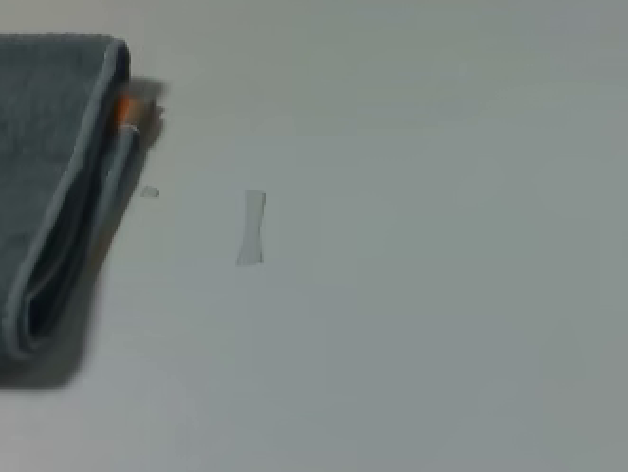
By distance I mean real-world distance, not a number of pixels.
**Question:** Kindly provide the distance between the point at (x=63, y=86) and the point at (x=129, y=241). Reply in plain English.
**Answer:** The distance is about 85mm.

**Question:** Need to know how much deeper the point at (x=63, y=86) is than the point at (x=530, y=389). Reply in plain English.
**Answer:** 98mm farther.

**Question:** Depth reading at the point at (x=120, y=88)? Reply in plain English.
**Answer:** I'd say 536mm.

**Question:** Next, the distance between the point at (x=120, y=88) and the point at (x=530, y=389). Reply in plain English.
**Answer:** roughly 237mm

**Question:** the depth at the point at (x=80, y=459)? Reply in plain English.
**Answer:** That's 427mm.

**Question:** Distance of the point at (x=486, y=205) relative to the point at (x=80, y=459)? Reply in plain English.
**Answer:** 194mm or so.

